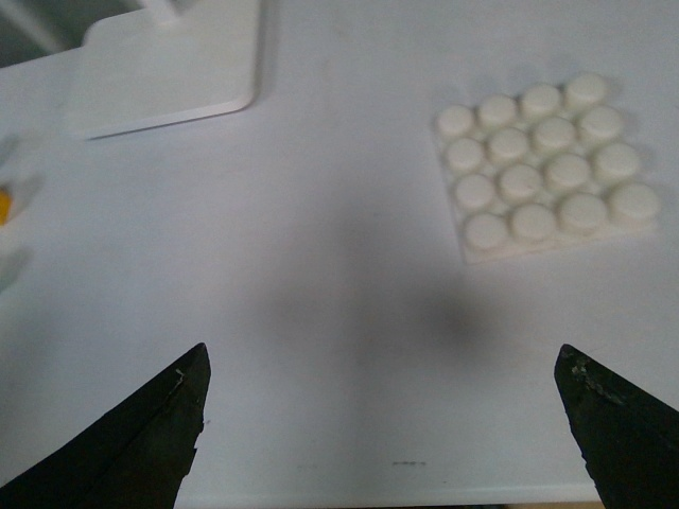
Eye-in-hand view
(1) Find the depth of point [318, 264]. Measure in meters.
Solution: Close to 0.334 meters.
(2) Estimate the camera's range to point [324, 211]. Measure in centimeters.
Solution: Maybe 35.6 centimeters.
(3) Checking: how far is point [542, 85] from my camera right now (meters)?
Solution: 0.343 meters, roughly.
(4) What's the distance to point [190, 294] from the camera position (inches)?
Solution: Point [190, 294] sits about 13.9 inches away.
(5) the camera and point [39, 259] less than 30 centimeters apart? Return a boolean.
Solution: False
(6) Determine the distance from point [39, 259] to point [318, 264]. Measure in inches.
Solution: Around 11.3 inches, point to point.
